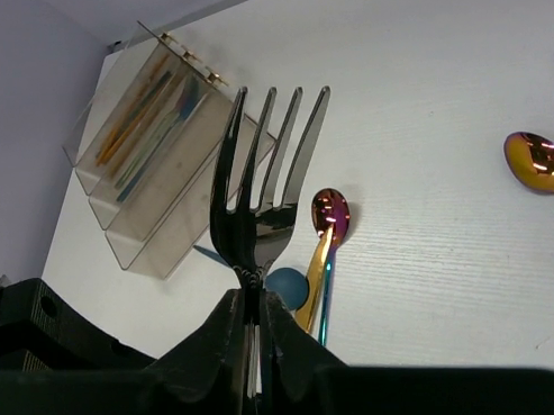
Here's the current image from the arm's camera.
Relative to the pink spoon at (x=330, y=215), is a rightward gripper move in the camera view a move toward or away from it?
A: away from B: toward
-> B
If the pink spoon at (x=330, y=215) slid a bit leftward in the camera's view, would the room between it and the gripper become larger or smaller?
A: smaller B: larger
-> A
